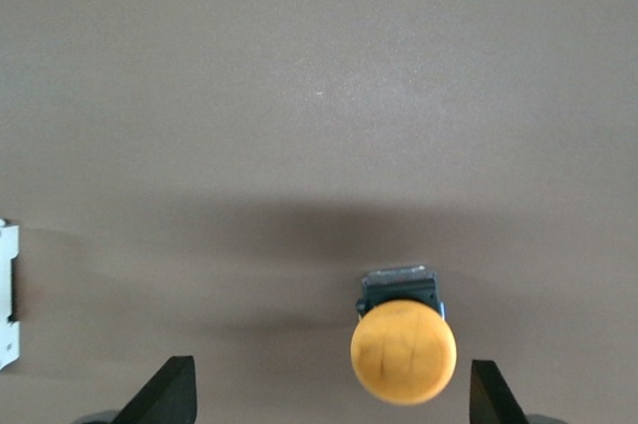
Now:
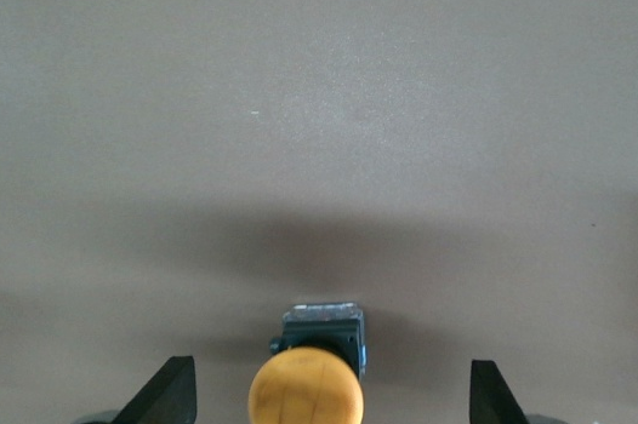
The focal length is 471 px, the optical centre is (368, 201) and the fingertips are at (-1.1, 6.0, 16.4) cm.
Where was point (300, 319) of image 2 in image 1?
[378, 282]
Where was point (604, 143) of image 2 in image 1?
out of view
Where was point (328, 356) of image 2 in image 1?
[420, 306]
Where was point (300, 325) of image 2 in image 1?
[380, 287]
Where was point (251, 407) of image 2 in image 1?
[354, 357]
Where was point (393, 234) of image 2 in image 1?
[457, 198]
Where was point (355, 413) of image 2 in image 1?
[450, 354]
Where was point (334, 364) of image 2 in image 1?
[426, 312]
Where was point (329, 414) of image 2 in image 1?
[426, 358]
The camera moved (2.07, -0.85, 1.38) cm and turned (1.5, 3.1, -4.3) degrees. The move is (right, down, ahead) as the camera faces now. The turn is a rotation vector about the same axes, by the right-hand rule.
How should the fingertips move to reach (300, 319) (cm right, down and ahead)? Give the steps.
Same point in image 1: (378, 282)
Lens distortion: small
Corrected for the turn = (378, 282) rotated by (-1.5, -3.1, 4.3) degrees = (346, 294)
Disparity in x = 346 - 300 = 46 px
Pixels from centre = 346 - 368 = -22 px
Depth = (focal length * move right - pixels from centre * move ahead) / disparity = (471 * 2.07 - (-22) * 1.38) / 46 = (974.97 - (-30.36)) / 46 = 1005.33 / 46 = 21.9 cm
Right of the camera = (x - centre x) * depth / focal length = (300 - 368) * 21.9 / 471 = -3.2 cm
Down from the camera = (y - centre y) * depth / focal length = (319 - 201) * 21.9 / 471 = 5.5 cm
From the fingertips = (right, down, depth) - fingertips = (-3.2, 5.5, 21.9) - (-1.1, 6.0, 16.4) = (-2.1, -0.5, 5.5) cm
If I closed now, would that point be between the fingertips? no
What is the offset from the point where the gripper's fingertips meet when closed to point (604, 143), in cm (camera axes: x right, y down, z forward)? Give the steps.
Same point in image 1: out of view, so can't triangulate
Depth by eye ≈ 23.5 cm
Right of the camera = (x - centre x) * depth / focal length = (604 - 368) * 23.5 / 471 = 11.8 cm
Down from the camera = (y - centre y) * depth / focal length = (143 - 201) * 23.5 / 471 = -2.9 cm
From the fingertips = (right, down, depth) - fingertips = (11.8, -2.9, 23.5) - (-1.1, 6.0, 16.4) = (12.9, -8.9, 7.1) cm
If I closed now, would that point be between the fingertips? no
